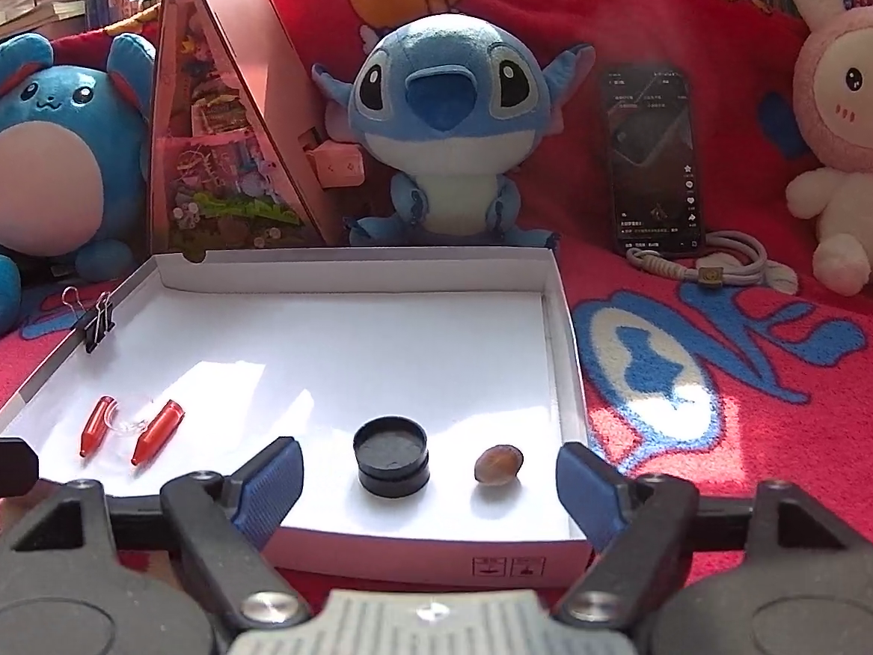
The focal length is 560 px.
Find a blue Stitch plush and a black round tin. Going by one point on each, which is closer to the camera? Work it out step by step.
Blue Stitch plush: at (442, 136), depth ≈ 36.4 cm
Black round tin: at (391, 456), depth ≈ 24.5 cm
Comparison: 24.5 < 36.4
Closer to the camera: black round tin
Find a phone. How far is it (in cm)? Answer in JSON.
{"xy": [655, 159], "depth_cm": 42.4}
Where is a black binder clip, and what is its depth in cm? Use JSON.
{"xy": [98, 323], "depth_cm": 31.9}
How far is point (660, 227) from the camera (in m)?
0.425
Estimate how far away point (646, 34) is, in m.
0.409
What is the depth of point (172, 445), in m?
0.265
